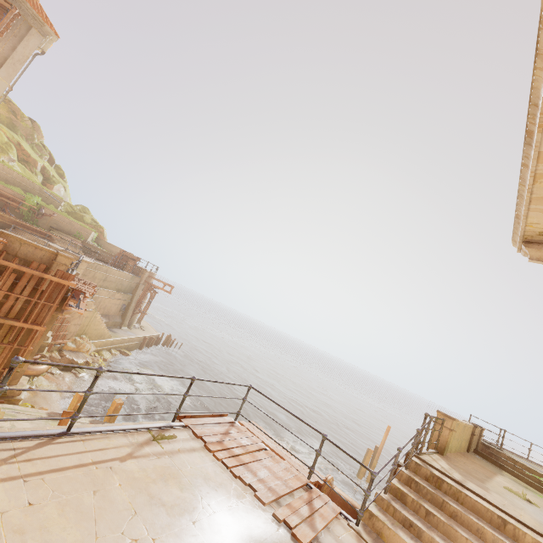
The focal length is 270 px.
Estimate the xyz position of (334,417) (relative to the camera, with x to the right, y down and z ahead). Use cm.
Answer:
(1099, 2531, 4722)

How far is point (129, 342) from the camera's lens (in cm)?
2886

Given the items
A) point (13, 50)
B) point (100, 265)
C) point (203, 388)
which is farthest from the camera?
point (203, 388)

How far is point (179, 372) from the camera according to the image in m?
32.8

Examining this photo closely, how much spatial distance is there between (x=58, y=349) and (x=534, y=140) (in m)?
24.5

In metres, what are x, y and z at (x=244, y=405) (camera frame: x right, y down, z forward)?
(-3.16, 15.78, 32.06)

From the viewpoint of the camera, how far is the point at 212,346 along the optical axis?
60.5 m

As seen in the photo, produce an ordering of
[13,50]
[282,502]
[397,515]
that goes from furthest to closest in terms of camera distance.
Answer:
[13,50], [397,515], [282,502]

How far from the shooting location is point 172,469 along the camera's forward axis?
4.24m

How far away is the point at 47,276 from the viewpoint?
9922 mm

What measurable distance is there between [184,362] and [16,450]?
3740 cm

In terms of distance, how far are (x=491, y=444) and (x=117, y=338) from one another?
94.9 ft

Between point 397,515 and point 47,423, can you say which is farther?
point 47,423

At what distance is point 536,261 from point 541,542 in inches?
232

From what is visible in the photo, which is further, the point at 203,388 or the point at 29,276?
the point at 203,388

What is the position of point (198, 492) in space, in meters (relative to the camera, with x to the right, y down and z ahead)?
(-1.08, 3.26, 4.01)

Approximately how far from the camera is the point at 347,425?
45.3 m

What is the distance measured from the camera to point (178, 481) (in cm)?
405

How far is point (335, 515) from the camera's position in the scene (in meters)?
4.92

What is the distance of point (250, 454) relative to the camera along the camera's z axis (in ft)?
18.7

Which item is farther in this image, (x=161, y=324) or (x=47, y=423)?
(x=161, y=324)

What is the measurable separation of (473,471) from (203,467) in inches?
342

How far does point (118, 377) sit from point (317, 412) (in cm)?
3346
